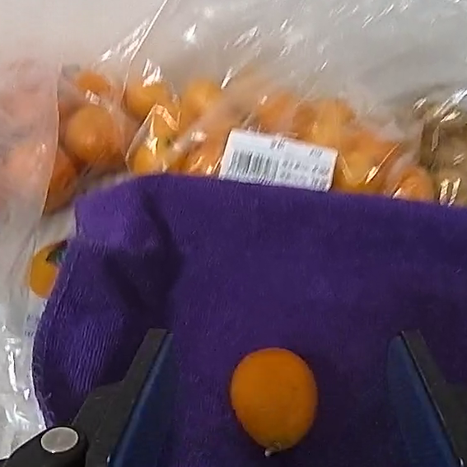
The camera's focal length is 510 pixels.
Which way sideways should the rumpled purple terry towel at pixel (375, 284) move so that it sits halfway across the photo horizontally?
Answer:
left
In image coordinates, must the small oval orange kumquat move up or down to reach the rumpled purple terry towel at pixel (375, 284)?
Answer:
up
Given that the small oval orange kumquat won't move, must the rumpled purple terry towel at pixel (375, 284) go left or right to reach it?
Answer:
left
Is the gripper opening of 2 centimeters wide enough to fit around the small oval orange kumquat?
Answer:
no
